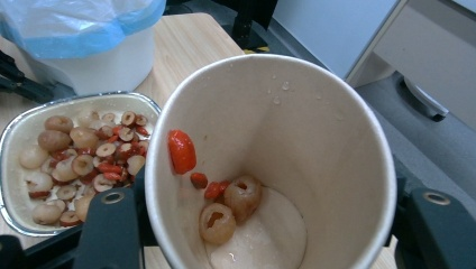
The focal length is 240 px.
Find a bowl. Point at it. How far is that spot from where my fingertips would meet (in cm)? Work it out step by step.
Where the fingertips would meet: at (256, 148), depth ≈ 11.2 cm
Bowl: at (280, 126), depth ≈ 13.6 cm
Forward = object depth - fingertip depth = 13.6 - 11.2 = 2.4 cm
Right of the fingertips ≈ 1.5 cm
Down from the fingertips ≈ -1.1 cm
Distance = √(forward² + right² + down²) = √(2.4² + 1.5² + (-1.1)²) = 3.0 cm
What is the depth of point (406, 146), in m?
1.40
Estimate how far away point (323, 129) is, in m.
0.11
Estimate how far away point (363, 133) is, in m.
0.08
